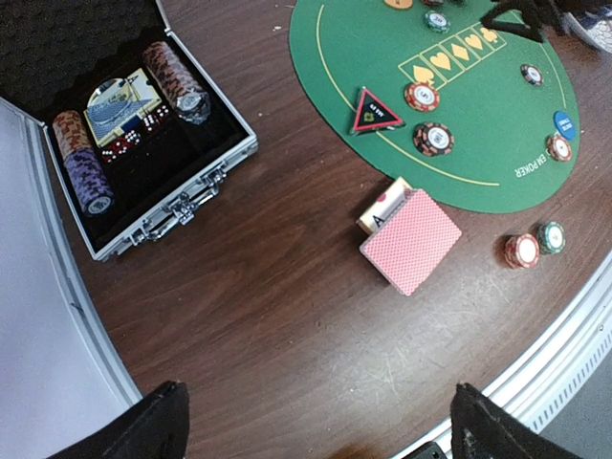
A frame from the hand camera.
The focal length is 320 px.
Input: From this vantage point, how far off is the point at [480, 29] (cm)?
Output: roughly 39.4 cm
Input: In this picture, how far from the camera is the point at [77, 17] (cm)?
Output: roughly 21.2 cm
Input: Depth reading at the point at [513, 164] (cm)?
Output: roughly 35.9 cm
Input: Is the point at [197, 444] farther from the camera than the point at [395, 58]? Write 1 for yes and 0 for no.
Output: 0
Input: Find the real distance, not the image one, between the point at [86, 83] and the point at [197, 444]. Measure in cm.
Output: roughly 44.2 cm
Input: depth of the point at [139, 175]
Measure in cm.
Output: roughly 30.6 cm
Input: does the camera sit more than 20 cm from the point at [86, 83]
Write 1 for yes and 0 for no.
Output: 1
